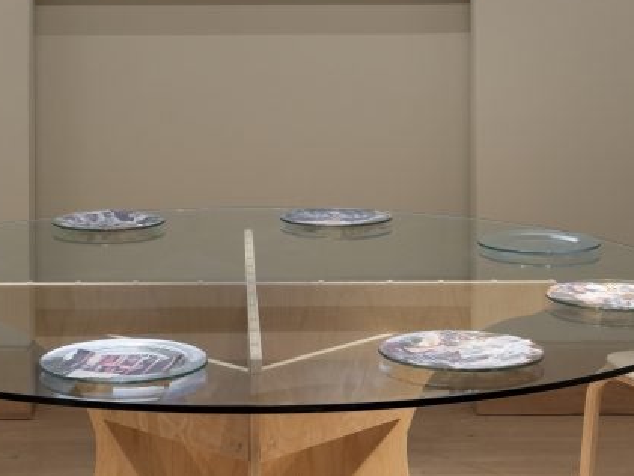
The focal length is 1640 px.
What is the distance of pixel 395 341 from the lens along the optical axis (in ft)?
7.47

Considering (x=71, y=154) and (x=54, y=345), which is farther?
(x=71, y=154)

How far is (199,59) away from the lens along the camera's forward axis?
4875 mm

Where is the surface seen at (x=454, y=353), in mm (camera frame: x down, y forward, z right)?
(154, 2206, 183)

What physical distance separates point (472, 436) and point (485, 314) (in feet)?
7.04

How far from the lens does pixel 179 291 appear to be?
8.84ft

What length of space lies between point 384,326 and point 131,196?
256 centimetres

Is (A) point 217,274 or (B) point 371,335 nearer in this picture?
(B) point 371,335

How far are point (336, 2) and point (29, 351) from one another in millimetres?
2786

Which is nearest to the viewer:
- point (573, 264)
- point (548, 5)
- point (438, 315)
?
point (438, 315)

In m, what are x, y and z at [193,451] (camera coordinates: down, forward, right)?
(0.38, 2.88, -0.22)

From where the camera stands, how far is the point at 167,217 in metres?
3.52

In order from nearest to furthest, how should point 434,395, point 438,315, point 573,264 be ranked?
1. point 434,395
2. point 438,315
3. point 573,264

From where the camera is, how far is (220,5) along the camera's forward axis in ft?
16.0

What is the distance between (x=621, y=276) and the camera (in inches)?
111

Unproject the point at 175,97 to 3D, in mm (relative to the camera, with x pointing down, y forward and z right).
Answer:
(-416, 4882, -419)

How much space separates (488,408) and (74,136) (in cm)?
147

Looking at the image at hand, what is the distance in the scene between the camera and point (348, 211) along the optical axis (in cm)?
349

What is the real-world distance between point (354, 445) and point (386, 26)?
2.25m

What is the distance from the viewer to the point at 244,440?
102 inches

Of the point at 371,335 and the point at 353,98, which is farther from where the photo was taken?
the point at 353,98

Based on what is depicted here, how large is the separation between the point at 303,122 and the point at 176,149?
38 cm

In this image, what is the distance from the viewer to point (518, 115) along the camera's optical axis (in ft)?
15.8
